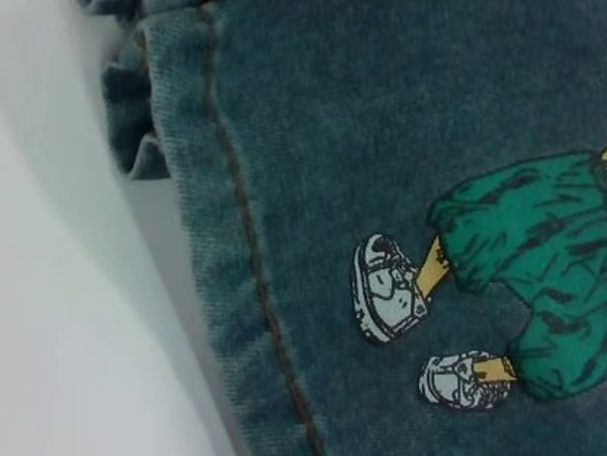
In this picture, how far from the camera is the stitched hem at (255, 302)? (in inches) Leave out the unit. 8.1
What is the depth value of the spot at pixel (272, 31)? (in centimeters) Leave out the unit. 21.0
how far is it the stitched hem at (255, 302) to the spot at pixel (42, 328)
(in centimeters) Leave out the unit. 4.8
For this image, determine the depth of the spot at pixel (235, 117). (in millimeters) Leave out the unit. 203
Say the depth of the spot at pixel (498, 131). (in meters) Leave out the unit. 0.239
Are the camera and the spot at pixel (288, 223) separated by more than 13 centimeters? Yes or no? Yes.
